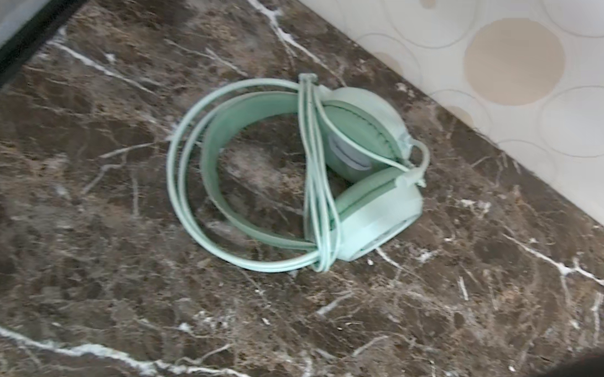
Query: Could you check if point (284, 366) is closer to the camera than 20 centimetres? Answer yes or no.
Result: no
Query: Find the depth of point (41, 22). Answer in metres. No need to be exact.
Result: 0.45 metres from the camera.
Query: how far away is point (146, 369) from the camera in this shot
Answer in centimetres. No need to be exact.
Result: 33 centimetres.
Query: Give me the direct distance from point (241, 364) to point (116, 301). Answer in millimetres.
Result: I'd say 117 millimetres.
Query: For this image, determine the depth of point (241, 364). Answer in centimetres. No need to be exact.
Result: Its depth is about 34 centimetres.
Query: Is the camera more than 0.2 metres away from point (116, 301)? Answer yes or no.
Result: yes
